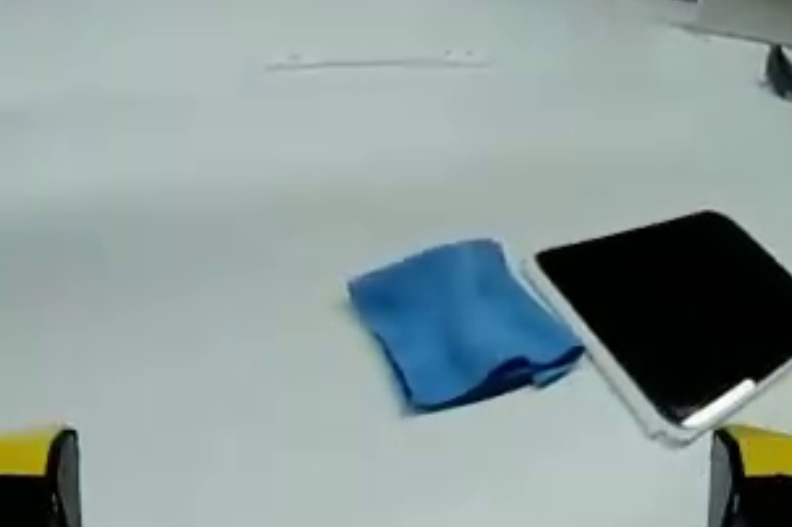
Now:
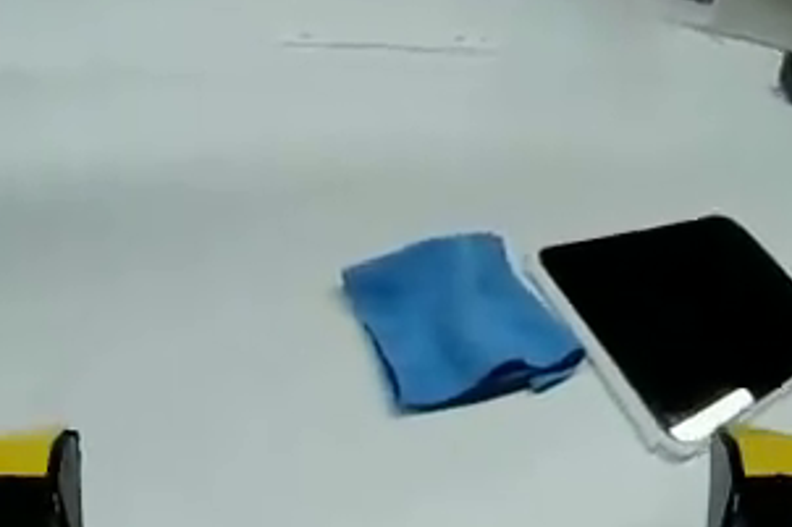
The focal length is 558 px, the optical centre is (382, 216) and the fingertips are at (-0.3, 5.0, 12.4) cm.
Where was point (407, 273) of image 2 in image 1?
[410, 282]
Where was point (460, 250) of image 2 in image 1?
[460, 257]
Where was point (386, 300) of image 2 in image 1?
[390, 308]
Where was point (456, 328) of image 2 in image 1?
[459, 331]
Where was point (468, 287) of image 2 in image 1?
[468, 291]
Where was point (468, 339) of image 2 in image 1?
[470, 341]
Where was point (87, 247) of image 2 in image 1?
[96, 272]
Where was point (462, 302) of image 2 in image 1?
[464, 306]
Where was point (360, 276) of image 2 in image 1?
[365, 287]
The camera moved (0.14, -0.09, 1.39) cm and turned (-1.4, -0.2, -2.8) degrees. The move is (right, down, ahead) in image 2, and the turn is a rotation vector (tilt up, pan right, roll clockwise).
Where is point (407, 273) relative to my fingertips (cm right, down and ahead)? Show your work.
In image 1: (410, 282)
Lens distortion: small
Without the rotation = (410, 282) rotated by (1.4, 0.2, 2.8) degrees = (409, 270)
Shift in y = 270 − 273 = -3 px, too small to triangulate
Depth by eye ≈ 30.7 cm
Right of the camera = (x − centre x) × depth ÷ focal length = (407 − 382) × 30.7 ÷ 558 = 1.4 cm
Down from the camera = (y − centre y) × depth ÷ focal length = (273 − 216) × 30.7 ÷ 558 = 3.1 cm
From the fingertips = (right, down, depth) − fingertips = (1.4, 3.1, 30.7) − (-0.3, 5.0, 12.4) = (1.7, -1.9, 18.3) cm
Would closing now pinch that exact spot? no
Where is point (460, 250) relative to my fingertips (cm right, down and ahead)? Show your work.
In image 1: (460, 257)
Lens distortion: small
Without the rotation = (460, 257) rotated by (1.4, 0.2, 2.8) degrees = (460, 247)
Shift in y = 247 − 250 = -3 px, too small to triangulate
Depth by eye ≈ 31.7 cm
Right of the camera = (x − centre x) × depth ÷ focal length = (460 − 382) × 31.7 ÷ 558 = 4.4 cm
Down from the camera = (y − centre y) × depth ÷ focal length = (250 − 216) × 31.7 ÷ 558 = 1.9 cm
From the fingertips = (right, down, depth) − fingertips = (4.4, 1.9, 31.7) − (-0.3, 5.0, 12.4) = (4.7, -3.1, 19.3) cm
Would closing now pinch that exact spot? no
